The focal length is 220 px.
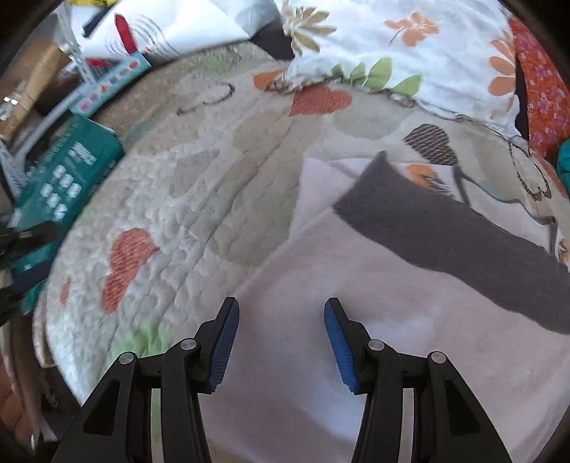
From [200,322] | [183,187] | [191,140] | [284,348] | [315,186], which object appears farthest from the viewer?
[191,140]

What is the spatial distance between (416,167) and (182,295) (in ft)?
0.794

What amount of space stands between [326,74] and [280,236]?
26.9 cm

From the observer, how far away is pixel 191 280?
16.2 cm

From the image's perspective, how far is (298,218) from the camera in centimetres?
15.9

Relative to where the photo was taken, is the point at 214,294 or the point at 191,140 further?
the point at 191,140

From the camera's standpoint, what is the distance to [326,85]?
0.848 feet

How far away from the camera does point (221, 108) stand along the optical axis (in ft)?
0.889

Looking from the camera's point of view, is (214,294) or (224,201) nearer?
(214,294)

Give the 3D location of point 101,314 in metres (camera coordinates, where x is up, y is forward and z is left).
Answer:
(-0.069, 0.154, 0.178)

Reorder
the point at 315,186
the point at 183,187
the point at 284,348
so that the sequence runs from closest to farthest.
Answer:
the point at 284,348 < the point at 315,186 < the point at 183,187

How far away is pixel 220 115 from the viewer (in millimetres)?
261

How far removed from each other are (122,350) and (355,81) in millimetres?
424

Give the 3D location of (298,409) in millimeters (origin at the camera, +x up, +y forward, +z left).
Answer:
(-94, 100, -10)

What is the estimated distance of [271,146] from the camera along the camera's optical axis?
8.57 inches

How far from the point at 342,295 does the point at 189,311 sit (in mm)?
109

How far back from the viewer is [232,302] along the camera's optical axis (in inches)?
4.32

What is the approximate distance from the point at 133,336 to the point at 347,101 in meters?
0.353

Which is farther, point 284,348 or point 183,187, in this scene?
point 183,187

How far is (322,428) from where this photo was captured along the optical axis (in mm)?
93

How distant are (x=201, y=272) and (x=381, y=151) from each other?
0.206 m

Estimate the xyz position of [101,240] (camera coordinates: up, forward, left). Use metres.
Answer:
(0.006, 0.194, 0.212)

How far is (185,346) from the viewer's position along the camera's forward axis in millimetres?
73
